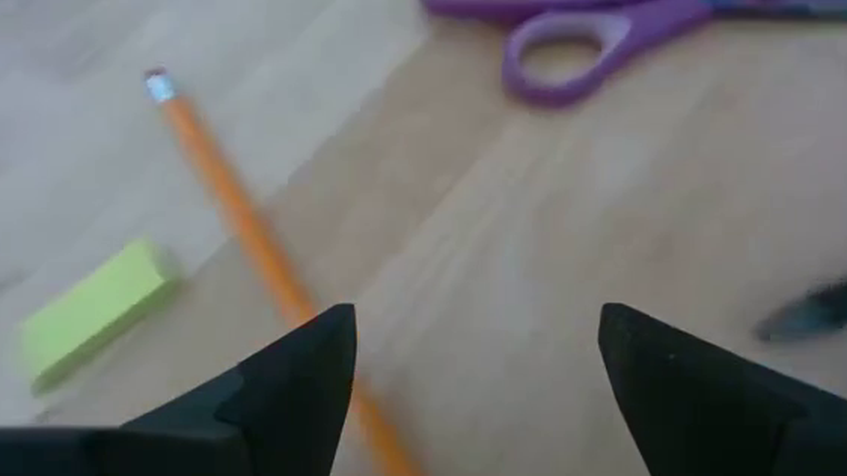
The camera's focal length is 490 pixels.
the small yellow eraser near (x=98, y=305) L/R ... left
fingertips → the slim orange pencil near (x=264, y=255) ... 3 in
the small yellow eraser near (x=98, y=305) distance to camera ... 6 in
